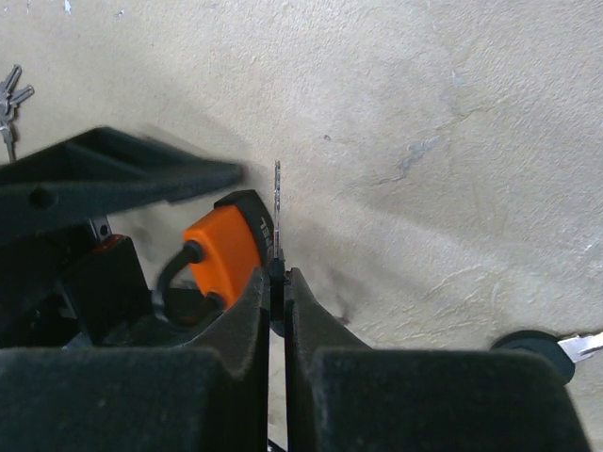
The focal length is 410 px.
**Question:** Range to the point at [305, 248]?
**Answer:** 7.8 inches

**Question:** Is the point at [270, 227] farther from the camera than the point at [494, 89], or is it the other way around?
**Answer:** The point at [270, 227]

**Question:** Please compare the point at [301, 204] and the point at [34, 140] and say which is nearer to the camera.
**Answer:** The point at [301, 204]

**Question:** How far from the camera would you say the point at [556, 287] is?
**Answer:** 6.1 inches

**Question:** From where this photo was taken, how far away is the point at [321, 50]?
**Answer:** 6.1 inches

